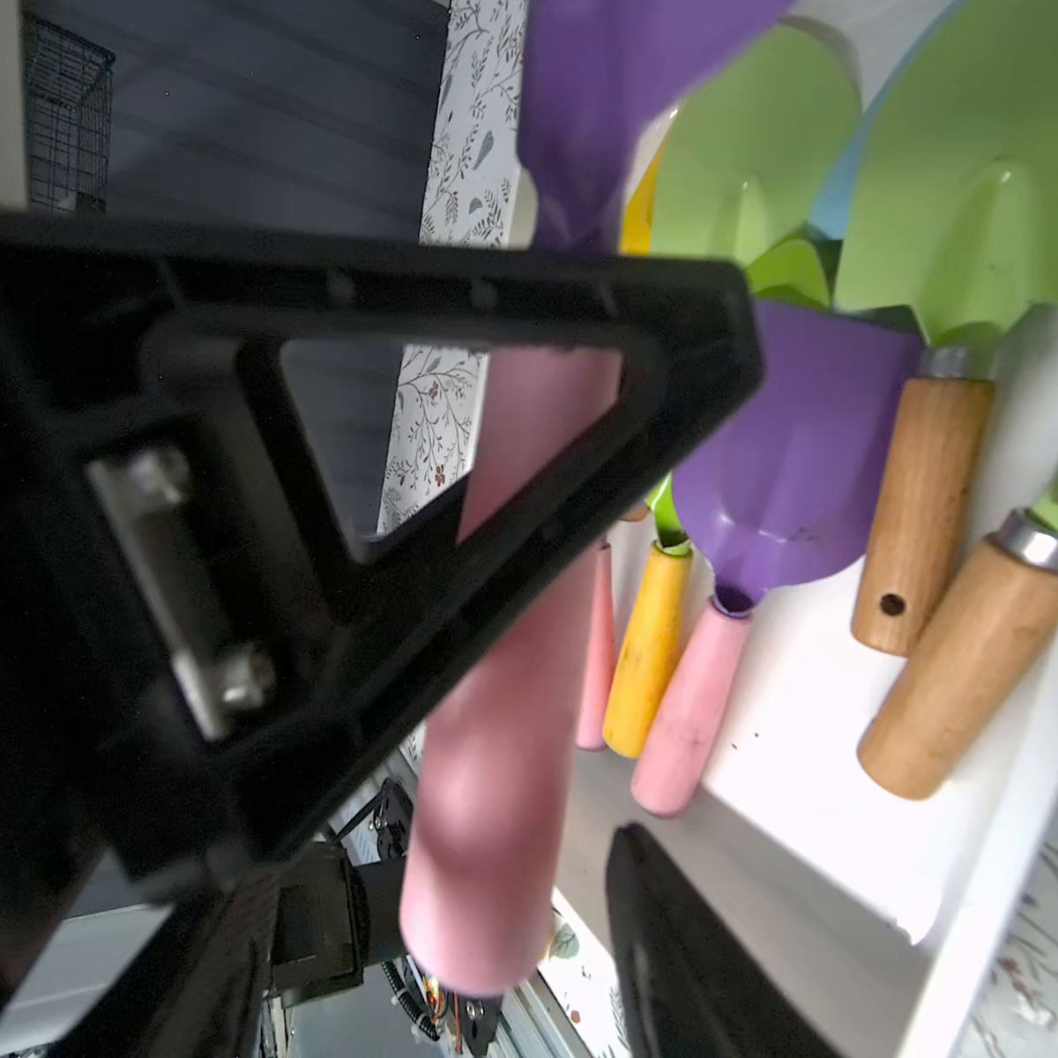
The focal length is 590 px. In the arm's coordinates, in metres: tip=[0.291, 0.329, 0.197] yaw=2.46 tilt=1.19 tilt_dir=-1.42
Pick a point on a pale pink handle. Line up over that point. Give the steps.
Pale pink handle: at (497, 778)
Spot straight below the gripper: (954, 774)
Error right in the picture ≈ 0.020 m (measured in the arm's xy plane; from this camera angle, the point appears left of the landing spot)
Error up in the picture ≈ 0.015 m
Picture right, in the arm's axes = (cos(yaw), sin(yaw)) = (cos(2.46), sin(2.46)) = (-0.777, 0.630)
Picture up, in the arm's axes = (-sin(yaw), cos(yaw)) = (-0.630, -0.777)
Move = error right × picture right + error up × picture up = 0.020 × (-0.777, 0.630) + 0.015 × (-0.630, -0.777) = (-0.025, 0.001) m
Target = tip + move = (0.291, 0.329) + (-0.025, 0.001) = (0.266, 0.330) m
Length of the move = √((-0.025)² + 0.001²) = 0.025 m
Lined up before the move (within 0.02 m)? 0.025 ≥ 0.02, so no
